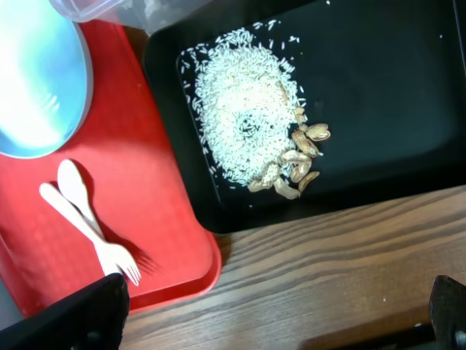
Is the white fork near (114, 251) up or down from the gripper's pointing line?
down

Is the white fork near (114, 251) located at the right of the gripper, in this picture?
no

